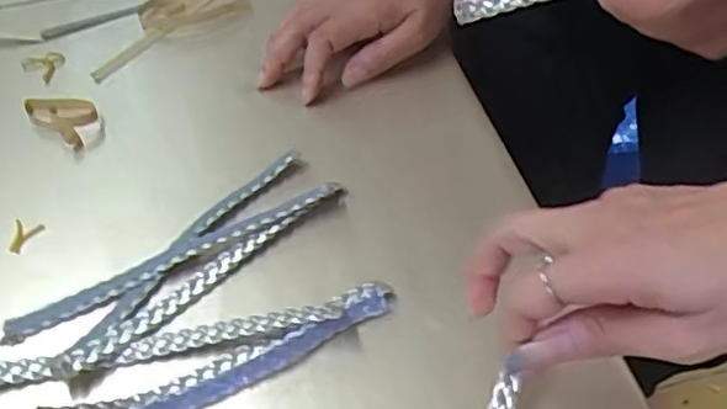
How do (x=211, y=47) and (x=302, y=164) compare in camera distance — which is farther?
(x=211, y=47)

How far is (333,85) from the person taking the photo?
20.06 inches

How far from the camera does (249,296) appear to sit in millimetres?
390

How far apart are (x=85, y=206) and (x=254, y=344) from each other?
0.540ft

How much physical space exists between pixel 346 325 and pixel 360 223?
79 mm

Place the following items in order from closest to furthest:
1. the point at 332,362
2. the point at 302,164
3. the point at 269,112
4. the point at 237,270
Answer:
the point at 332,362, the point at 237,270, the point at 302,164, the point at 269,112

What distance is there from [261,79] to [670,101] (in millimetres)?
356

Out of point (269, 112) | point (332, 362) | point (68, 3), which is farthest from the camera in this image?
point (68, 3)

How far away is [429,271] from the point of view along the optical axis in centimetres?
41.2

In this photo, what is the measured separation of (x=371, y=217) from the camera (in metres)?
0.44

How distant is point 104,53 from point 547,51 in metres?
0.35

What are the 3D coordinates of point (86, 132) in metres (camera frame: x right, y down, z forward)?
(-0.187, -0.049, 0.489)

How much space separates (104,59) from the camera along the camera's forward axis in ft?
1.82

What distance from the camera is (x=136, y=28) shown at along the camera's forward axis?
56.8cm

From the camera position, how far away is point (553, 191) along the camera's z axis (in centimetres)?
68.0

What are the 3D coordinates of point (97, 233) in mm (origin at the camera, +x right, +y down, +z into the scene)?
(-164, 18, 448)

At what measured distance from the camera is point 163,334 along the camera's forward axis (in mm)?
376

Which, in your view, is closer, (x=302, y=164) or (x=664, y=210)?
(x=664, y=210)

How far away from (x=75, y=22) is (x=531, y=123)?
0.39 m

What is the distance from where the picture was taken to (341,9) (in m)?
0.51

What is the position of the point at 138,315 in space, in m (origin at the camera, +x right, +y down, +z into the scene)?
(-0.120, 0.059, 0.385)

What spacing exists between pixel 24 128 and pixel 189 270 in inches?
7.16

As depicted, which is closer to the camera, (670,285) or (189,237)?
(670,285)
